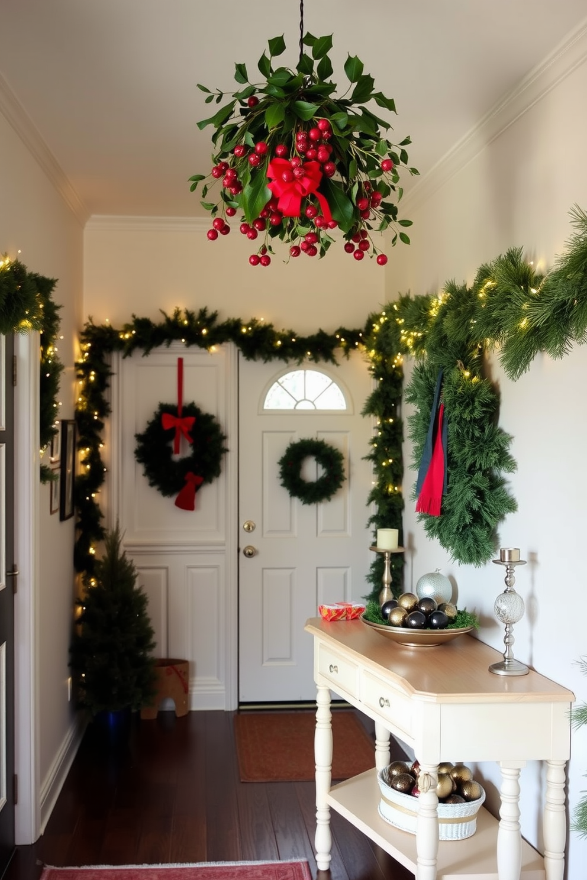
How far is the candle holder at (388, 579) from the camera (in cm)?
388.9
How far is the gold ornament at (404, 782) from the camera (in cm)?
282.2
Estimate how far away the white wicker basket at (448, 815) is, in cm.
271.4
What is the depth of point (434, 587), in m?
3.176
